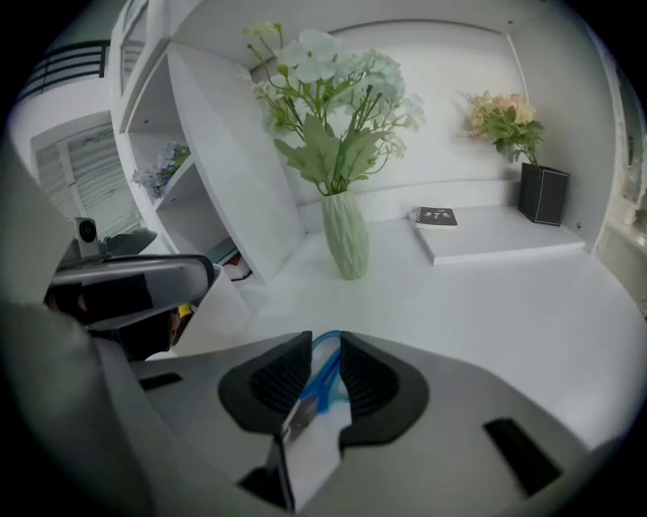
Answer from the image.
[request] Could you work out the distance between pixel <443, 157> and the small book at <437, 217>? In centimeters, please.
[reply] around 15.4 centimeters
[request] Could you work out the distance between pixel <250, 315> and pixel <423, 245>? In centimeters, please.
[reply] around 31.5 centimeters
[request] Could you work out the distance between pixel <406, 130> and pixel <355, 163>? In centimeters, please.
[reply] around 25.5 centimeters
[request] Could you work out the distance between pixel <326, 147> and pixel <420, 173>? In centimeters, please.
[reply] around 30.3 centimeters
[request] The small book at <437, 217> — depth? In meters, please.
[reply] around 0.270 meters
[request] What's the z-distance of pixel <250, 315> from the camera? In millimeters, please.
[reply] around 221 millimeters
